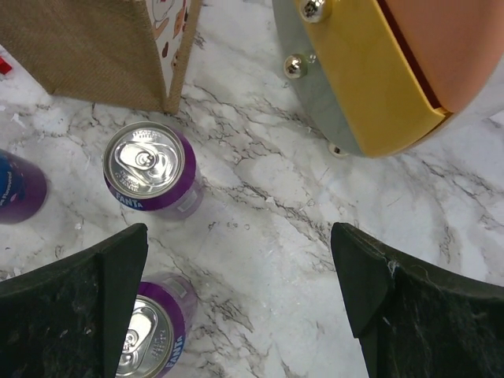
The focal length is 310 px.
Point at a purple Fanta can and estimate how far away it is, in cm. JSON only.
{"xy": [150, 177], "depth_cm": 20.6}
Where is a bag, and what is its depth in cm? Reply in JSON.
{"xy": [102, 47], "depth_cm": 25.8}
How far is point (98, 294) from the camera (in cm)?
9.9
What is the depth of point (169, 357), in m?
0.188
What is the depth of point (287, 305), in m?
0.308
